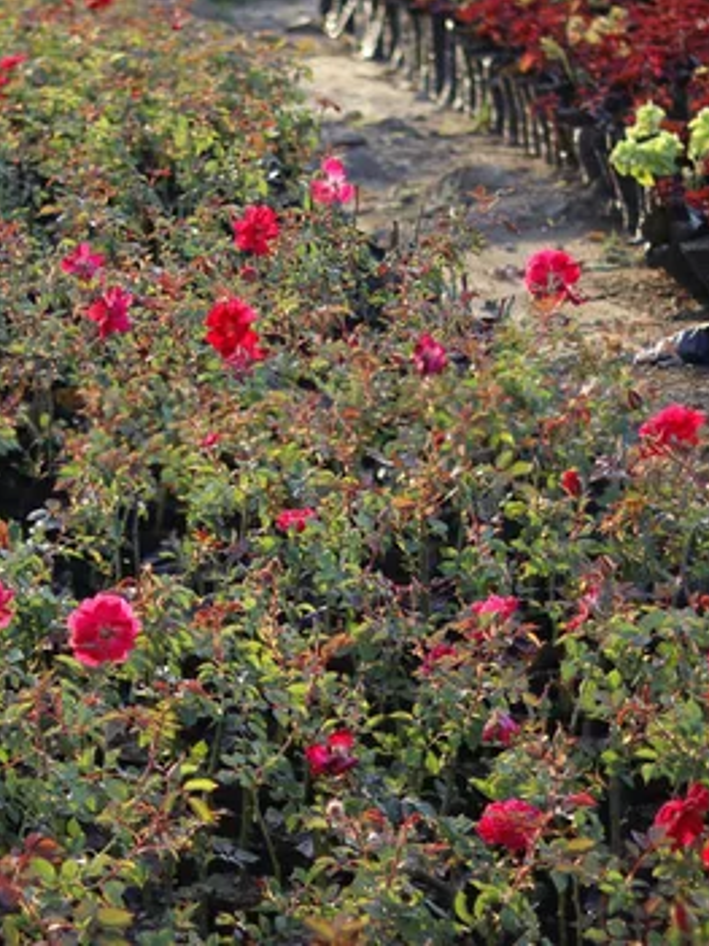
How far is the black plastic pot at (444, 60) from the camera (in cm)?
940.6
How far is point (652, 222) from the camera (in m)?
6.898
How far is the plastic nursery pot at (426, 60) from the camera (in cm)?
964.1
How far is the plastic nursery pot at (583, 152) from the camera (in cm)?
766.0
